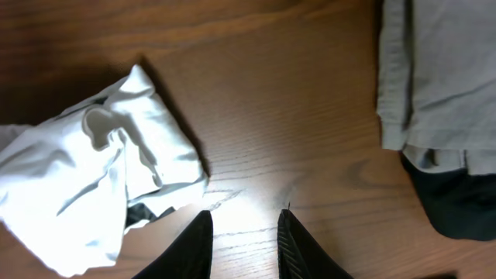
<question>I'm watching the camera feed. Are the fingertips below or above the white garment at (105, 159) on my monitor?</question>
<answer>below</answer>
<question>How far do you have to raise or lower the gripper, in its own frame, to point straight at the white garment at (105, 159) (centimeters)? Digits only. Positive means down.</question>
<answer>5.1</answer>
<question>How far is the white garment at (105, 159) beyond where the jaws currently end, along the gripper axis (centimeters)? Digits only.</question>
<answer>14.5</answer>
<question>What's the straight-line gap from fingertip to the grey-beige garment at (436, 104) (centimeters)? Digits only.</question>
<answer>25.8</answer>
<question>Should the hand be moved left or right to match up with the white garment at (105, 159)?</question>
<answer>left</answer>
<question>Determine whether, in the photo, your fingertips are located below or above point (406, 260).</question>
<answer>above</answer>
